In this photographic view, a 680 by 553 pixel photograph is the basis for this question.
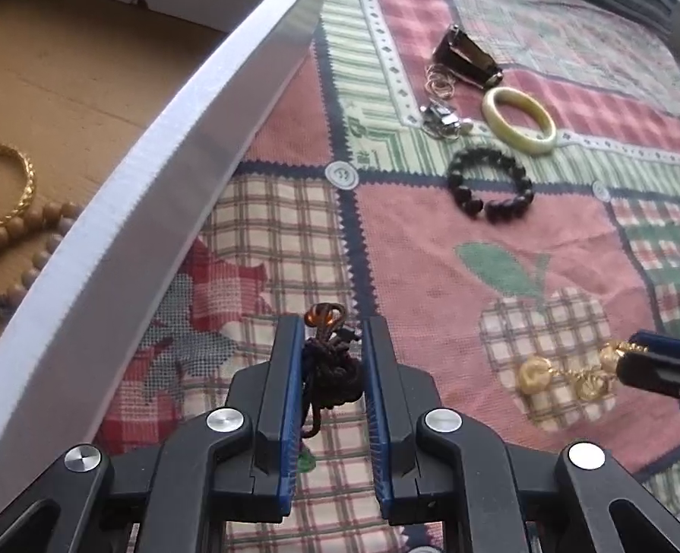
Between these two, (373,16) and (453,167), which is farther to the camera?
(373,16)

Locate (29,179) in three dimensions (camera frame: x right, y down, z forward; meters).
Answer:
(-0.173, -0.048, 0.216)

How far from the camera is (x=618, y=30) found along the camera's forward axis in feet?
1.93

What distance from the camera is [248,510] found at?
0.07 m

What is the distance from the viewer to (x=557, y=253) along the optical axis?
0.31 meters

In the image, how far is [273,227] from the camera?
0.25m

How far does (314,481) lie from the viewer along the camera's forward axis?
19.6 cm

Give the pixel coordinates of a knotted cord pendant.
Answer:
(330,369)

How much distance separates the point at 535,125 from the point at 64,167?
1.257 feet

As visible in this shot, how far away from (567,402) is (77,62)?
15.66 inches

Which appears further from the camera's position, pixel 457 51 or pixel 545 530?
pixel 457 51

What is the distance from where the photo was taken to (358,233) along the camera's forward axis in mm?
274

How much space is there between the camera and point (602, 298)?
30.1 centimetres

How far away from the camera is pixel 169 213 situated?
178 millimetres

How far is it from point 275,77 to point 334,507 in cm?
23.8

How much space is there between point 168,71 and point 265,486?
0.996 ft

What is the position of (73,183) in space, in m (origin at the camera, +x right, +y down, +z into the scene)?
(-0.150, -0.048, 0.230)

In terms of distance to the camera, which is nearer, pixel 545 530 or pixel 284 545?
pixel 545 530
